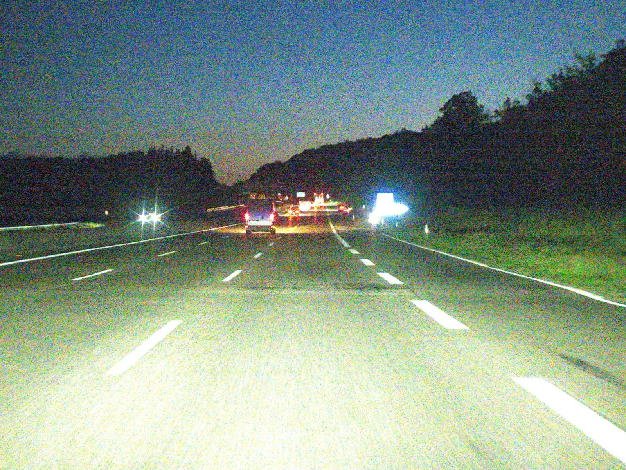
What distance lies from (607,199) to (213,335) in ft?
122

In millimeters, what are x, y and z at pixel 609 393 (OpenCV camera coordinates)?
(2629, 1397, 11899)

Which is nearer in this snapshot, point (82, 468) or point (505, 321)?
point (82, 468)

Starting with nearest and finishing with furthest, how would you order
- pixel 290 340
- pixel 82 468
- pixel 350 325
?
pixel 82 468 < pixel 290 340 < pixel 350 325

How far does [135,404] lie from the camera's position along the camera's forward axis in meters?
11.1

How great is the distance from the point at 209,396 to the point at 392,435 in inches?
98.2

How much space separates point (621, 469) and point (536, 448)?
87 cm

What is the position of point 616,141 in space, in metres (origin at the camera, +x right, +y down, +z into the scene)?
(12.17, -3.70, 53.79)

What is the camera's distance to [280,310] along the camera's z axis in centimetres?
2191

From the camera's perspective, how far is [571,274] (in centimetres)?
3165

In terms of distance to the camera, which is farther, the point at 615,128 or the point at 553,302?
the point at 615,128

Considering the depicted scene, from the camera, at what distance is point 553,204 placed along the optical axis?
5635cm

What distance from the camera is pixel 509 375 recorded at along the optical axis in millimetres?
13209

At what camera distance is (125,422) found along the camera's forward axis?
10.2 m

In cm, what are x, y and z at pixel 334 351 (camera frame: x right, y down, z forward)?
(25, 133, 1543)

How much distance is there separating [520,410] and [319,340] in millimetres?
5997

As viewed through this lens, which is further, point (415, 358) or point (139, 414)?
point (415, 358)

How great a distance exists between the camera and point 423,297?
84.2 feet

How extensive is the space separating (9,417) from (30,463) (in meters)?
1.91

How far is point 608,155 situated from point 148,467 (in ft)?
157

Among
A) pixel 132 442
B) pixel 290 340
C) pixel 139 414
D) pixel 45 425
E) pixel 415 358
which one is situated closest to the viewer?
pixel 132 442

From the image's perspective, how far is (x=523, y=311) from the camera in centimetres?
2171

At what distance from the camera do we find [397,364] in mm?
14106
